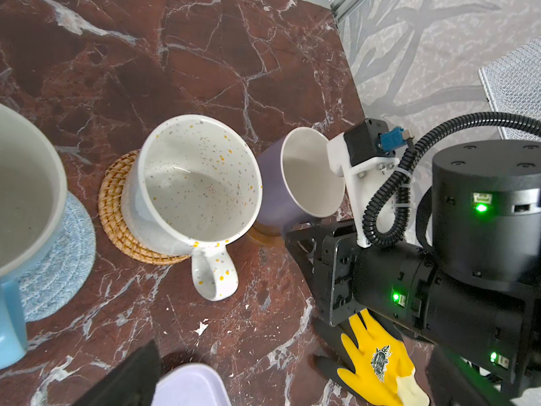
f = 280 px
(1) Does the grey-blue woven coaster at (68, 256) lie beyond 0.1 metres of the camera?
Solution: yep
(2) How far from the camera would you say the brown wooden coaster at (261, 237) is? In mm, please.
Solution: 324 millimetres
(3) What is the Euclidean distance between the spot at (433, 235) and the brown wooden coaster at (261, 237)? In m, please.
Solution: 0.20 metres
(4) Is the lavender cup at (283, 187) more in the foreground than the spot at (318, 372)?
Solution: yep
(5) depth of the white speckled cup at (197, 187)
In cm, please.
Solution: 29 centimetres
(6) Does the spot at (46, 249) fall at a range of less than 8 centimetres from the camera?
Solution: nope
